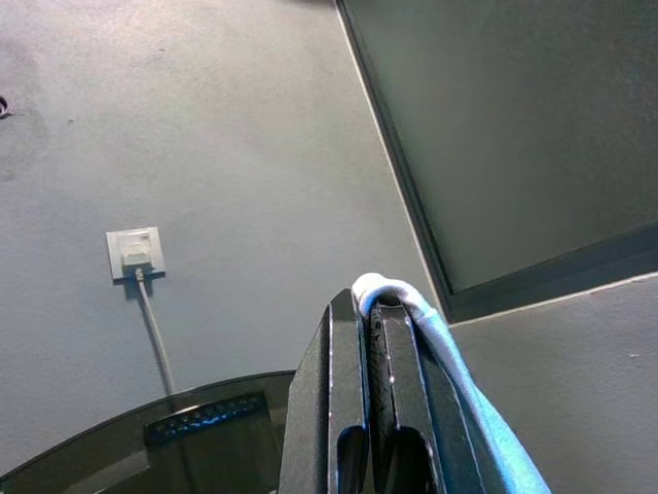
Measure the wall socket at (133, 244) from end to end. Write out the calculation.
Physical size ≈ 7.2 cm
Edge pixels: (132, 229), (137, 269)
Apparent size = √((137 − 132)² + (269 − 229)²) = 40 px
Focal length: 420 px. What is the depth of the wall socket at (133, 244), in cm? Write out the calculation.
Depth = focal length × physical size ÷ apparent size = 420 × 7.2 ÷ 40 = 75.6 cm
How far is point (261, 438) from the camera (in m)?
0.551
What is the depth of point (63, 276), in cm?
66.9
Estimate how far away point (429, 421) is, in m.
0.069
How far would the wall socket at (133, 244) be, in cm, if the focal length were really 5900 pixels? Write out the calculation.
Depth = focal length × physical size ÷ apparent size = 5900 × 7.2 ÷ 40 = 1062.0 cm
